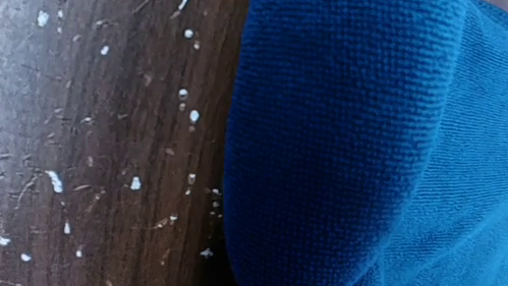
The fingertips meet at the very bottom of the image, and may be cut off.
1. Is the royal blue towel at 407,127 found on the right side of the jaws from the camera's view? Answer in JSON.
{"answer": true}
